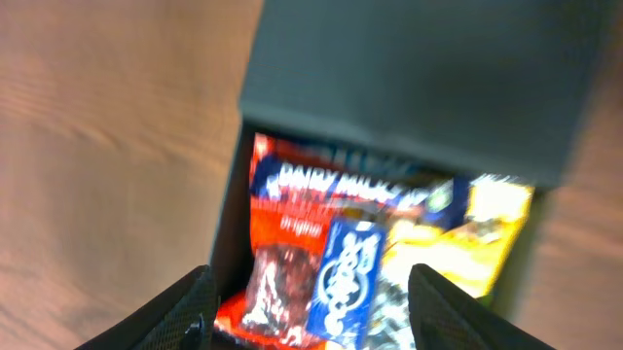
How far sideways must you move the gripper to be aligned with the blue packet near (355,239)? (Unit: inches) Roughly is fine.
1 in right.

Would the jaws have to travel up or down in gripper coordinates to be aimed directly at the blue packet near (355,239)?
Down.

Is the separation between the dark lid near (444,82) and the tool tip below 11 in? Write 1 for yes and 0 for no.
1

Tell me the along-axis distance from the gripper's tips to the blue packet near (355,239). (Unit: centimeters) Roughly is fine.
9 cm.

